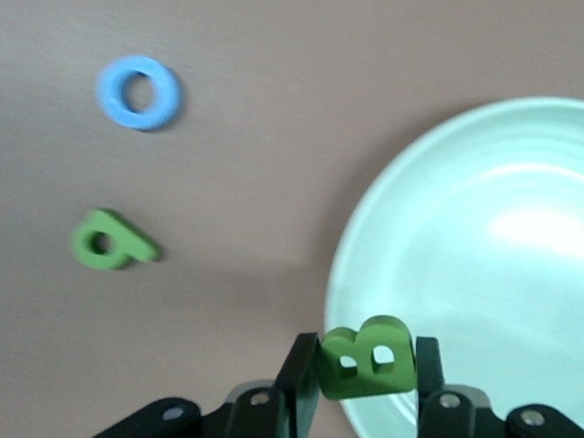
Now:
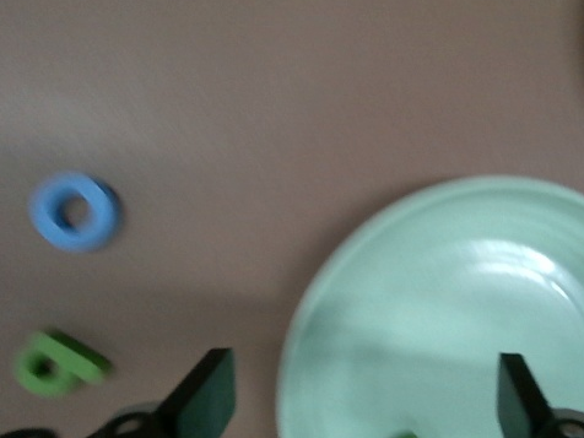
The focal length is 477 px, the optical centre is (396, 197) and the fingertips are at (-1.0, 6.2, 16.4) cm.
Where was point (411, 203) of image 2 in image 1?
[475, 114]
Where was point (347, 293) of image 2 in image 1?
[401, 200]
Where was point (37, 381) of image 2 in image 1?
[93, 254]
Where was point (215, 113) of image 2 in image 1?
[285, 14]
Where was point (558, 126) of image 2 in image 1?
out of view
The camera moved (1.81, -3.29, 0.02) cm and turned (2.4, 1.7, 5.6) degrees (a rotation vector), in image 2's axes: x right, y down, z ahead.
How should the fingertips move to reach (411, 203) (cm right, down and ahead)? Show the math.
Same point in image 1: (475, 114)
Lens distortion: small
Corrected for the turn = (475, 114) rotated by (-2.4, -1.7, -5.6) degrees = (453, 128)
Disparity in y = 128 − 203 = -75 px
Pixels from centre = 128 − 197 = -69 px
Depth = (focal length × move down − pixels from centre × move ahead) ÷ disparity = (477 × (-3.29) − (-69) × 0.02) ÷ (-75) = (-1569.33 − (-1.38)) ÷ (-75) = -1567.95 ÷ (-75) = 20.9 cm
Right of the camera = (x − centre x) × depth ÷ focal length = (411 − 396) × 20.9 ÷ 477 = 0.7 cm
Down from the camera = (y − centre y) × depth ÷ focal length = (203 − 197) × 20.9 ÷ 477 = 0.3 cm
Offset = (right, down, depth) − fingertips = (0.7, 0.3, 20.9) − (-1.0, 6.2, 16.4) = (1.7, -5.9, 4.5) cm
Is that point where the fingertips would close? no
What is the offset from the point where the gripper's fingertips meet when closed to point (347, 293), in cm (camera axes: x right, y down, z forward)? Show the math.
Same point in image 1: (401, 200)
Lens distortion: small
Corrected for the turn = (401, 200) rotated by (-2.4, -1.7, -5.6) degrees = (388, 220)
Disparity in y = 220 − 293 = -73 px
Pixels from centre = 220 − 197 = 23 px
Depth = (focal length × move down − pixels from centre × move ahead) ÷ disparity = (477 × (-3.29) − 23 × 0.02) ÷ (-73) = (-1569.33 − 0.46) ÷ (-73) = -1569.79 ÷ (-73) = 21.5 cm
Right of the camera = (x − centre x) × depth ÷ focal length = (347 − 396) × 21.5 ÷ 477 = -2.2 cm
Down from the camera = (y − centre y) × depth ÷ focal length = (293 − 197) × 21.5 ÷ 477 = 4.3 cm
Offset = (right, down, depth) − fingertips = (-2.2, 4.3, 21.5) − (-1.0, 6.2, 16.4) = (-1.2, -1.9, 5.1) cm
Is that point where the fingertips would close? no
